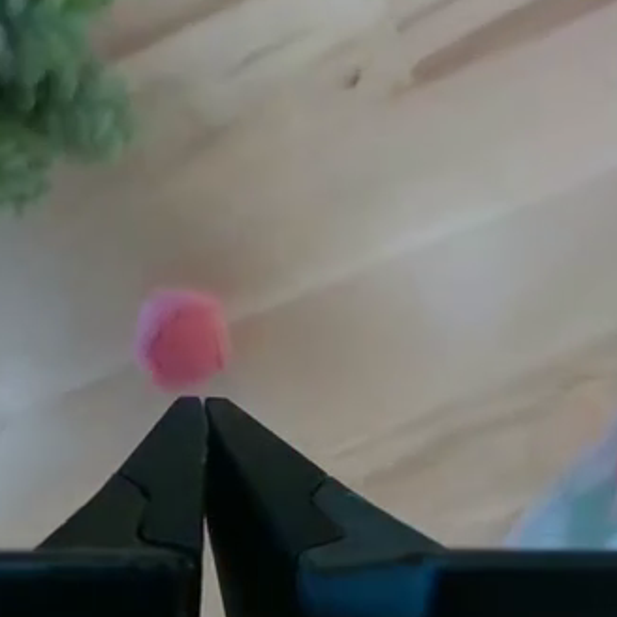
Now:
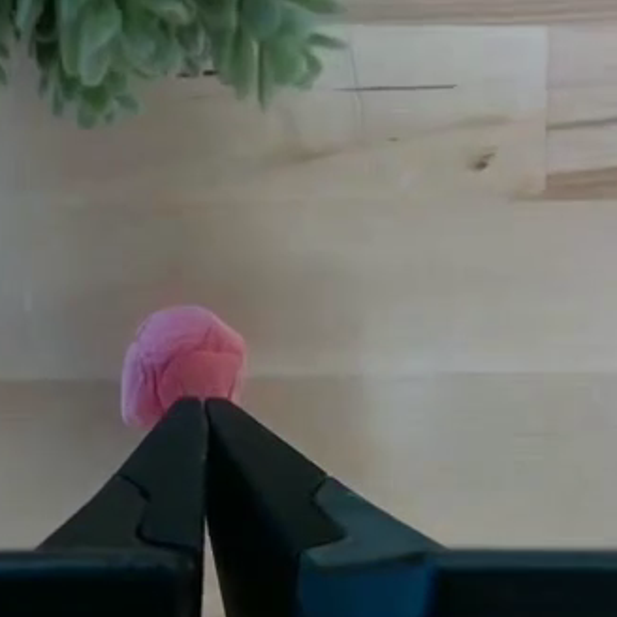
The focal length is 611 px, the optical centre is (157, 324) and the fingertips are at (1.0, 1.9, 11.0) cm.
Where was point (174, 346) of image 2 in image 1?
[164, 331]
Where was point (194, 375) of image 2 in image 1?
[185, 348]
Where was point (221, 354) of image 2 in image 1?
[199, 325]
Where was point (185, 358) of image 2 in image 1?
[174, 338]
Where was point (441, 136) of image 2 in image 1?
[314, 71]
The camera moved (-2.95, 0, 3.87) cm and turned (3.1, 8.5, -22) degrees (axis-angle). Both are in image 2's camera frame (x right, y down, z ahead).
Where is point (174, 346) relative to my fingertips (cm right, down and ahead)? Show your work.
Match in image 1: (164, 331)
Lens distortion: small
Corrected for the turn = (164, 331) rotated by (-3.1, -8.5, 22) degrees = (65, 348)
Parallax in x = 65 - 174 = -109 px
Pixels from centre = 65 - 157 = -92 px
Depth = (focal length · move right - pixels from centre · move ahead) / parallax = (611 · (-2.95) - (-92) · 3.87) / (-109) = (-1802.45 - (-356.04)) / (-109) = -1446.41 / (-109) = 13.3 cm
Right of the camera = (x - centre x) · depth / focal length = (174 - 157) · 13.3 / 611 = 0.4 cm
Down from the camera = (y - centre y) · depth / focal length = (346 - 324) · 13.3 / 611 = 0.5 cm
Offset = (right, down, depth) - fingertips = (0.4, 0.5, 13.3) - (1.0, 1.9, 11.0) = (-0.6, -1.4, 2.3) cm
Between the fingers? no
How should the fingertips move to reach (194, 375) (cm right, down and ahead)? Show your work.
Match in image 1: (185, 348)
Lens distortion: small
Corrected for the turn = (185, 348) rotated by (-3.1, -8.5, 22) degrees = (79, 372)
Parallax in x = 79 - 194 = -115 px
Pixels from centre = 79 - 157 = -78 px
Depth = (focal length · move right - pixels from centre · move ahead) / parallax = (611 · (-2.95) - (-78) · 3.87) / (-115) = (-1802.45 - (-301.86)) / (-115) = -1500.59 / (-115) = 13.0 cm
Right of the camera = (x - centre x) · depth / focal length = (194 - 157) · 13.0 / 611 = 0.8 cm
Down from the camera = (y - centre y) · depth / focal length = (375 - 324) · 13.0 / 611 = 1.1 cm
Offset = (right, down, depth) - fingertips = (0.8, 1.1, 13.0) - (1.0, 1.9, 11.0) = (-0.2, -0.8, 2.0) cm
Between the fingers? no
